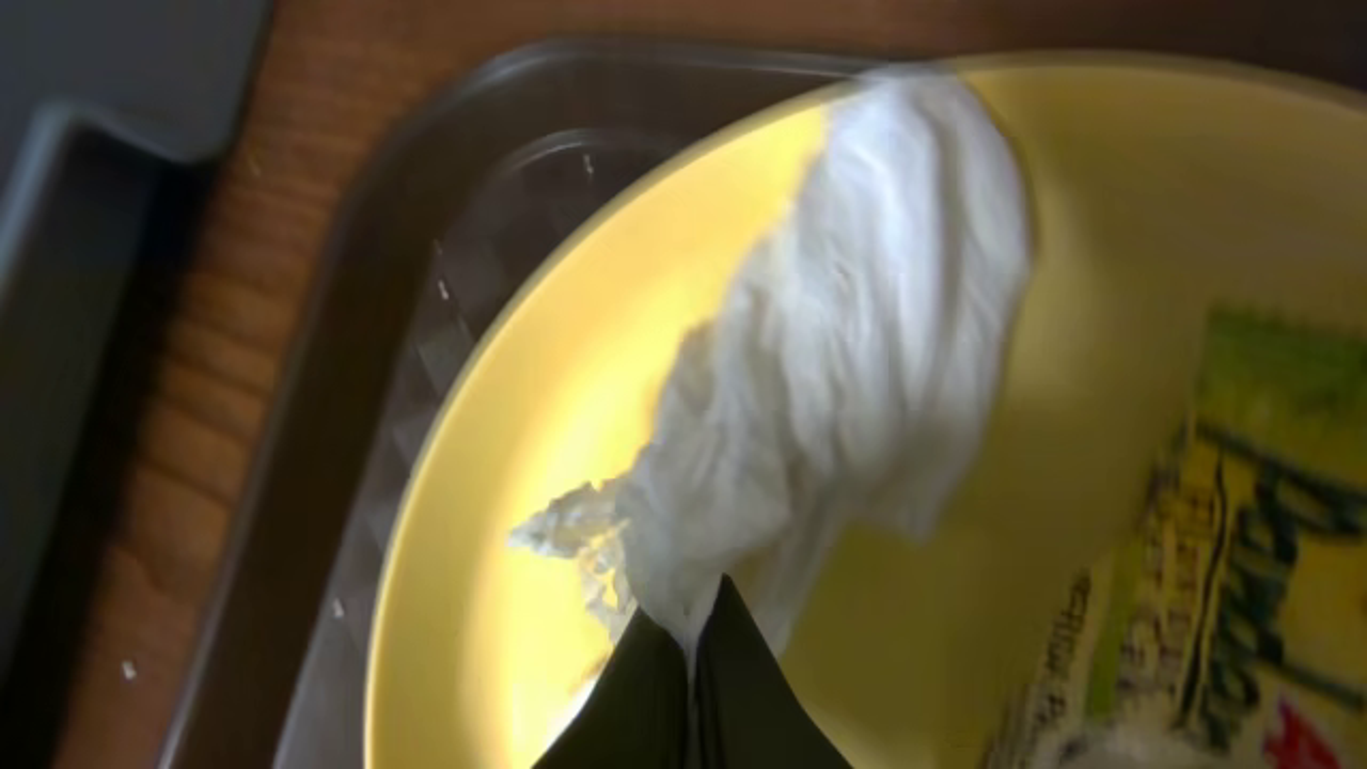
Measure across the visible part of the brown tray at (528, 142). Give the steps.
Real span ≈ 17.5 cm
Edge pixels: (171, 728), (671, 45)
Span in pixels = √((671 - 171)² + (728 - 45)²) = 846 px
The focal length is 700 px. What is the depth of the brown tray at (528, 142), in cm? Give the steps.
Distance from the camera = focal length · real span / span in pixels = 700 · 17.5 / 846 = 14.5 cm
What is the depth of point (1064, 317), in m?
0.101
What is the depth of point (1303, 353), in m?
0.093
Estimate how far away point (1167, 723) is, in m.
0.090
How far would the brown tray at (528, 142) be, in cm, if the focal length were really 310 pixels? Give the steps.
Distance from the camera = focal length · real span / span in pixels = 310 · 17.5 / 846 = 6.4 cm
